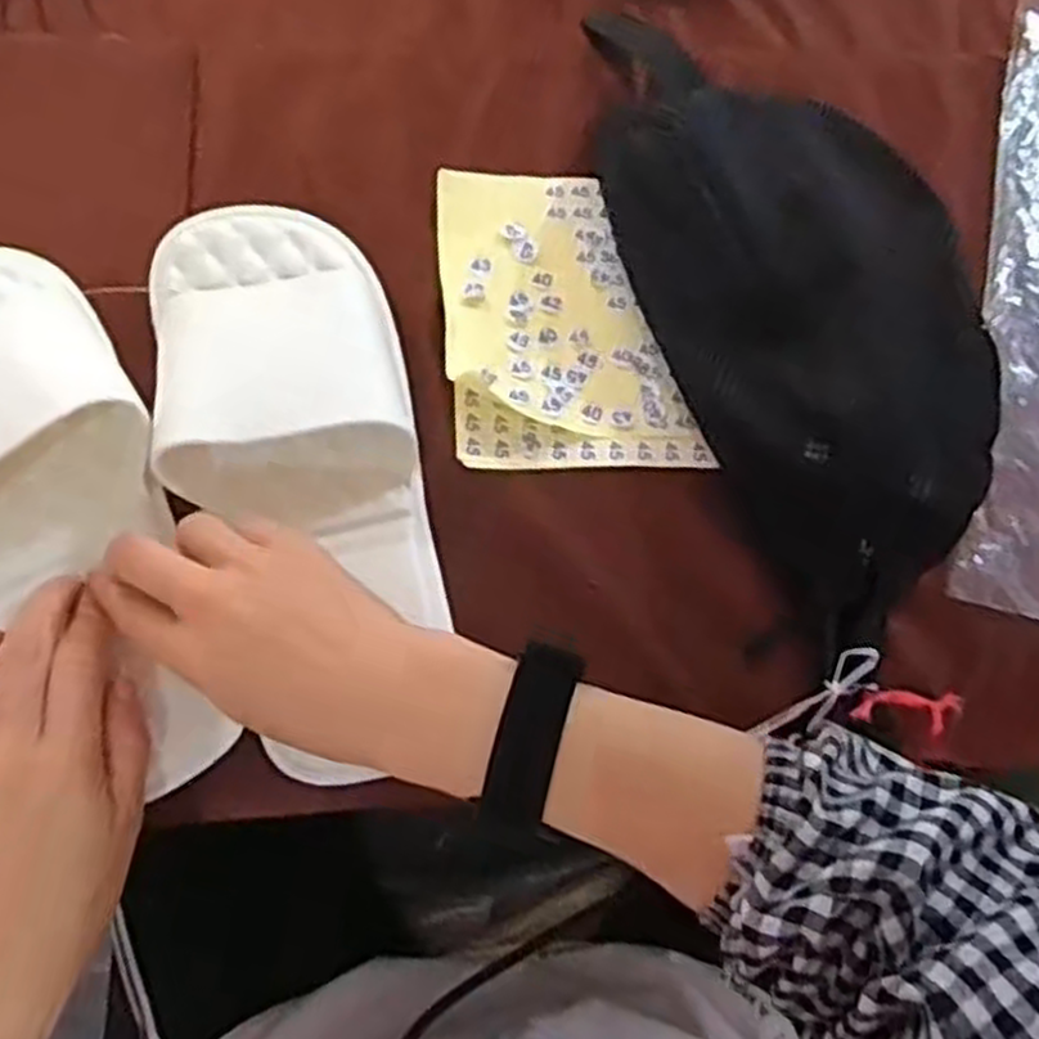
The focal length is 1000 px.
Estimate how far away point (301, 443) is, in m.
0.43
